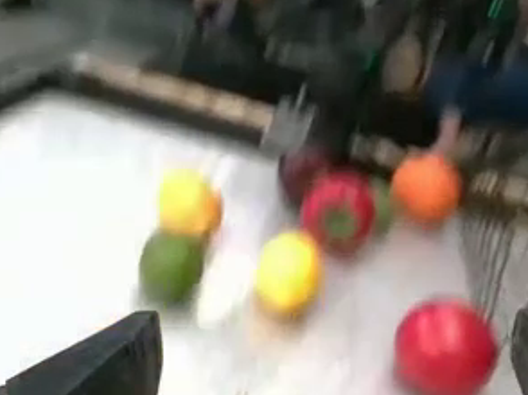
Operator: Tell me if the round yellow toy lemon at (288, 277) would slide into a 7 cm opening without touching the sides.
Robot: yes
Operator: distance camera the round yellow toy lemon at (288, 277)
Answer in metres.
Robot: Looks like 0.430 m.
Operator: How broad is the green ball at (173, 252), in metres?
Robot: 0.043 m
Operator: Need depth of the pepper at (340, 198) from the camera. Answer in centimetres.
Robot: Estimated at 52.5 cm.
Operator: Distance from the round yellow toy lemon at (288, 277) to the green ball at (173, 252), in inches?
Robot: approx 3.4 in
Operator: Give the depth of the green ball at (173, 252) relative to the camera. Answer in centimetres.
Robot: I'd estimate 41.3 cm.
